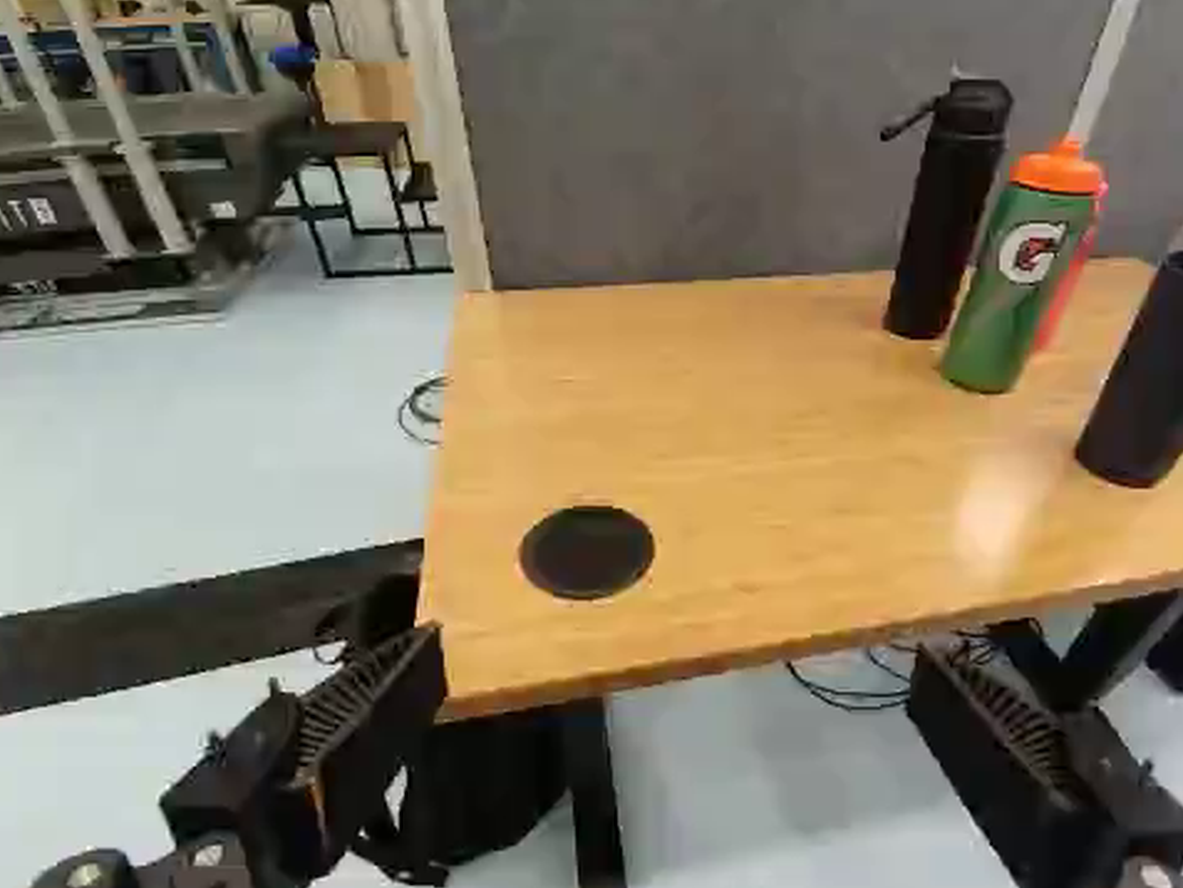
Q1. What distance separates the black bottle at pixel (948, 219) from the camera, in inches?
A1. 24.3 inches

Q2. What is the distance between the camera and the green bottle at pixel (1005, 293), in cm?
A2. 54.6 centimetres

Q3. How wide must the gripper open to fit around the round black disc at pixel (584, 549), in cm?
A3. 9.3 centimetres

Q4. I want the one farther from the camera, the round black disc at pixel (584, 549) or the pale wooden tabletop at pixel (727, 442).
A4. the pale wooden tabletop

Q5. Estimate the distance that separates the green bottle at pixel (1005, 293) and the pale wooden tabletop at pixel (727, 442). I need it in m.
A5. 0.296 metres

